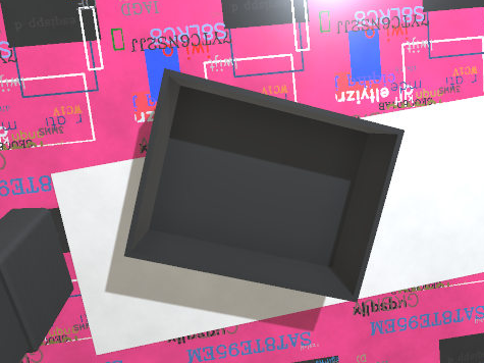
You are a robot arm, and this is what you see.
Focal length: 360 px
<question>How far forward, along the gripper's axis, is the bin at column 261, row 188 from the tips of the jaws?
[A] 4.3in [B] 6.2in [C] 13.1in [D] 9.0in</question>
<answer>[C] 13.1in</answer>
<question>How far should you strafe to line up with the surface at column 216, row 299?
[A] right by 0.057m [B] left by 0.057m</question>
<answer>[B] left by 0.057m</answer>
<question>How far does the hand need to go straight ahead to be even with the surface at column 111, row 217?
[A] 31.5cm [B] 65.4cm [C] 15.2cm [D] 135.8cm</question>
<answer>[A] 31.5cm</answer>
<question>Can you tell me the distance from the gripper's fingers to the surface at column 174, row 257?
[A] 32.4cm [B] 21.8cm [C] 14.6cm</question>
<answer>[A] 32.4cm</answer>
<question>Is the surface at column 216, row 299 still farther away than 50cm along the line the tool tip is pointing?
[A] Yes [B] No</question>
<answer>[B] No</answer>
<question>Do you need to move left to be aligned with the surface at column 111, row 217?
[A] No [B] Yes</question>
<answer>[B] Yes</answer>
